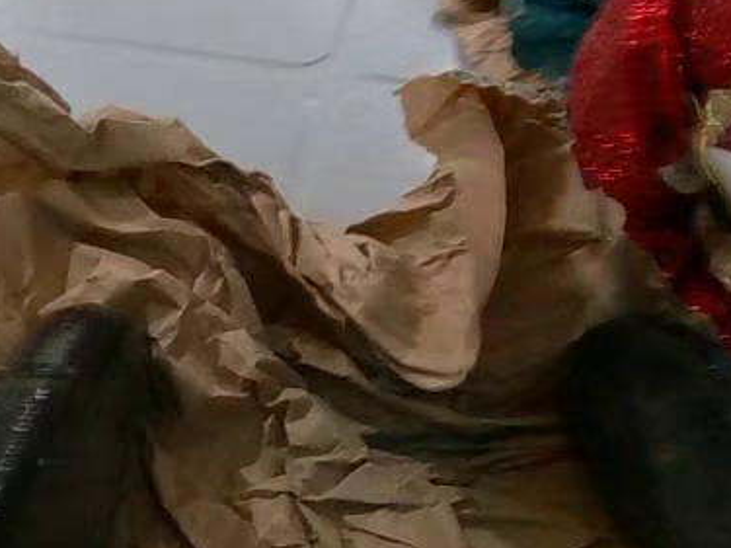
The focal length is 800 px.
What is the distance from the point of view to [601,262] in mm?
104

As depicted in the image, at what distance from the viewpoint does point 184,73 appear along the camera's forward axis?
0.670 feet

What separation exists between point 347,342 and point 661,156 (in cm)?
4.9

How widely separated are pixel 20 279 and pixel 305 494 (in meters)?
0.050

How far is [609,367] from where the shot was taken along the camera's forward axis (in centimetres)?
9.6

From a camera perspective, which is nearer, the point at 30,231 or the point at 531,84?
the point at 30,231

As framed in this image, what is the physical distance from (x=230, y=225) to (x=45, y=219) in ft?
0.087

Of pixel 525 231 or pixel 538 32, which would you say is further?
pixel 538 32

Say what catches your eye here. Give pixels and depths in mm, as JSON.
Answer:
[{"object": "red foil wrapper", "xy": [685, 110], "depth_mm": 108}]

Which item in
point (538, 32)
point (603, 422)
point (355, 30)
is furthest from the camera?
point (355, 30)

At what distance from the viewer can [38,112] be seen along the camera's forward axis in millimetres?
111

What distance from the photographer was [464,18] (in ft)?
0.704

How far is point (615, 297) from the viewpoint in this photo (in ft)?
0.336

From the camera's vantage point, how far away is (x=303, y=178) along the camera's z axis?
0.556ft

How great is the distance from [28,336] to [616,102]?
8.2 cm

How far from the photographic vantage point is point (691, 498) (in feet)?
0.249

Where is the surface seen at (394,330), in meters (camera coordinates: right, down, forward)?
(0.003, 0.007, 0.099)

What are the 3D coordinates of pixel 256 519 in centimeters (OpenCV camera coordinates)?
(-1.3, 2.8, 8.9)
